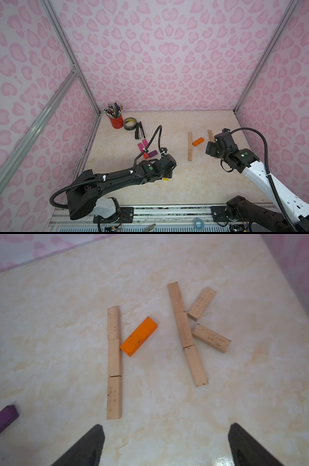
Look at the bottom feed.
Measured at the fingertips, my distance to the orange block at (139,336) is 226 mm.
The fingertips would draw level with the straight column at (114,362) after a forward move of 187 mm.
The left/right displacement of the straight column at (114,362) relative to the tool tip is 105 mm to the left.
